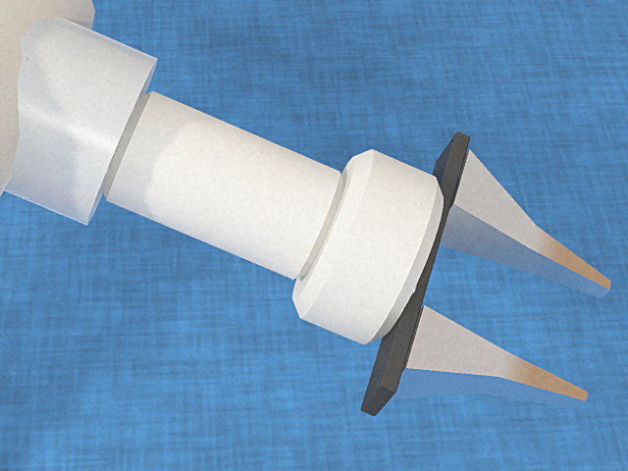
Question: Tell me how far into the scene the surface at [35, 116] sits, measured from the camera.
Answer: about 51.2cm

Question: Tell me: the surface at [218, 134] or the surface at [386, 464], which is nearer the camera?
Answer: the surface at [218, 134]

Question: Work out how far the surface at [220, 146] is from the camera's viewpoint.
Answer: about 53.1cm

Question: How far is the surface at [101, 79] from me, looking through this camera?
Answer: about 51.7cm

